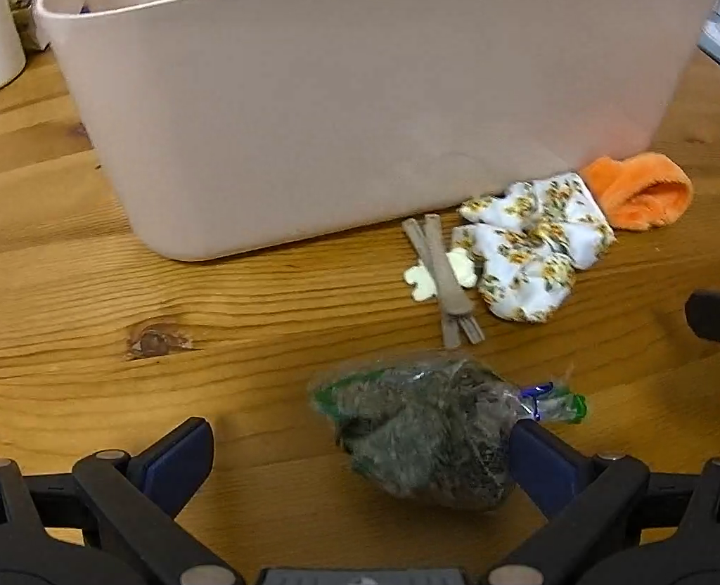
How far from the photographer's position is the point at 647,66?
18.9 centimetres

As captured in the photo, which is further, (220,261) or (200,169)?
(220,261)

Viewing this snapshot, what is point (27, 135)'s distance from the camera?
0.914 ft

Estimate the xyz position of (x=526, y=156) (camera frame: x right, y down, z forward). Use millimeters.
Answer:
(72, -59, 213)

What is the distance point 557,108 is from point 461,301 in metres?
0.09

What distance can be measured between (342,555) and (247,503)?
0.03m

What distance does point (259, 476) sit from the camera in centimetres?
16.0

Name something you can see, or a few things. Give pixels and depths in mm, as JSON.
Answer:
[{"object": "cream flower", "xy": [463, 266], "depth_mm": 203}, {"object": "big beige plastic tub", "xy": [362, 109], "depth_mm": 164}]

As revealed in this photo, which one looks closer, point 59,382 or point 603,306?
point 59,382

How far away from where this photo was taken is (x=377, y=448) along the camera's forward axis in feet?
0.44

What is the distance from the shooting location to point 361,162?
0.605 feet

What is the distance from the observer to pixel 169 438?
122mm

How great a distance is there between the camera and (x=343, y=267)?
0.21 meters

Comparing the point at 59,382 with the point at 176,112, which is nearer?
the point at 176,112

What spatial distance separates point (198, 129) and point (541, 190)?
0.467 ft

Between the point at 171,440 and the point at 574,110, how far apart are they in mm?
193

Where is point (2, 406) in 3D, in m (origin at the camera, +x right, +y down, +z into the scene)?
(-0.141, 0.045, 0.168)

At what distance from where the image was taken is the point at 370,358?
0.619 ft
